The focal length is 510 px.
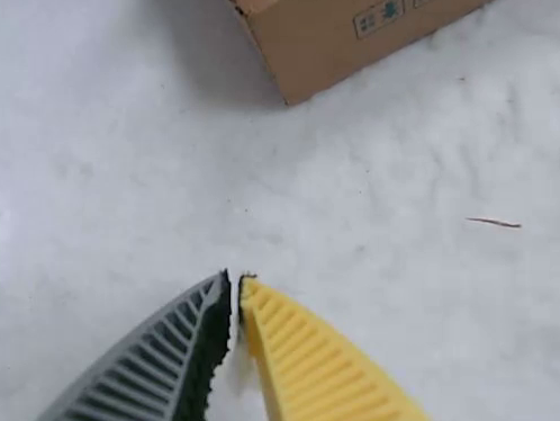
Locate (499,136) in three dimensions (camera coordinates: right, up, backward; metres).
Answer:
(0.070, 0.024, -0.165)

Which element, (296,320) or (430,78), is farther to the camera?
(430,78)

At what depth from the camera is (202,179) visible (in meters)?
0.191

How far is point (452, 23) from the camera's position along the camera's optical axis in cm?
18.4

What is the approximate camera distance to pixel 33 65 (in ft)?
0.795

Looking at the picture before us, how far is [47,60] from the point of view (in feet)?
0.790

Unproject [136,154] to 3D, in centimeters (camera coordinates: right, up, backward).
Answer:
(-5.8, 2.3, -20.5)

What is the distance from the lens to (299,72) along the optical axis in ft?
0.564

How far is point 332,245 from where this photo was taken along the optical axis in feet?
0.550

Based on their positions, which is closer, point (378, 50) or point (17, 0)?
point (378, 50)

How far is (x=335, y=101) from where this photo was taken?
0.613ft

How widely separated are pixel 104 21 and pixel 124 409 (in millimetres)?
204

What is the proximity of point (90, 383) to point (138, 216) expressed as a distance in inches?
4.24

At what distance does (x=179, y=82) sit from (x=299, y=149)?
0.065 m

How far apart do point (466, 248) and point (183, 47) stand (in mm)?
142

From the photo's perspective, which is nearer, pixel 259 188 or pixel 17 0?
pixel 259 188

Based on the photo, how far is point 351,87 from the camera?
0.187 m

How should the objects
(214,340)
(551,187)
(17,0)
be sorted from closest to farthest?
(214,340)
(551,187)
(17,0)

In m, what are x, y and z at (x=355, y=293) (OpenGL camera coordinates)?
(0.024, -0.026, -0.160)

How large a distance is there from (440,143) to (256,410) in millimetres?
103

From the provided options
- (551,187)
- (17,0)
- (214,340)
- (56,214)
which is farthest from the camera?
(17,0)

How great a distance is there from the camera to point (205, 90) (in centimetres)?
20.6

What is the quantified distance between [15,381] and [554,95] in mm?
210
